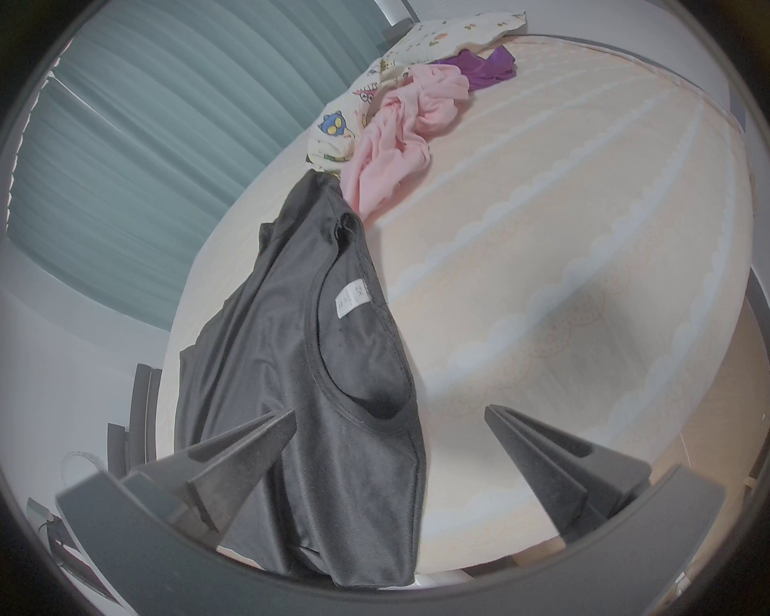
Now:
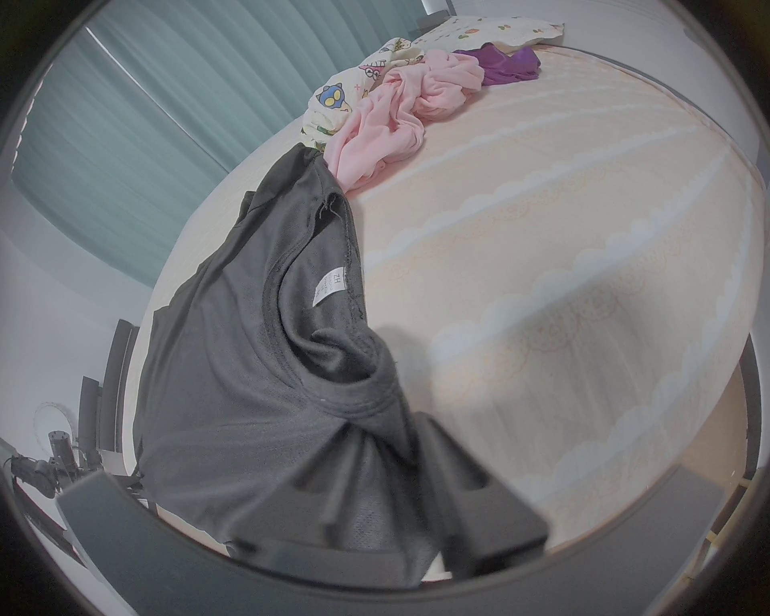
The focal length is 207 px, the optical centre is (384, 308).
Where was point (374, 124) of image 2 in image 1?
[386, 148]
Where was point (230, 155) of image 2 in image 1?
[224, 191]
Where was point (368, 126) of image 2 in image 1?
[382, 152]
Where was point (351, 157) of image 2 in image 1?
[372, 182]
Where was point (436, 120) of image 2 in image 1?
[435, 135]
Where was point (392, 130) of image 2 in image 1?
[402, 151]
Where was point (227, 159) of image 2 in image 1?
[222, 195]
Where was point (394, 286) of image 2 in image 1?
[441, 296]
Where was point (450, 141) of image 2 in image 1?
[455, 154]
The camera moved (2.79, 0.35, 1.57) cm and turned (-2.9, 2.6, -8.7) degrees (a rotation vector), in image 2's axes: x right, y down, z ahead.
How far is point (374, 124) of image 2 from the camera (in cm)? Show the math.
Match in image 1: (386, 148)
Lens distortion: too large to triangulate
Depth by eye ≈ 15.5 cm
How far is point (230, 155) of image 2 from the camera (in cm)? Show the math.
Match in image 1: (224, 191)
Lens distortion: too large to triangulate
Depth by eye ≈ 101.7 cm
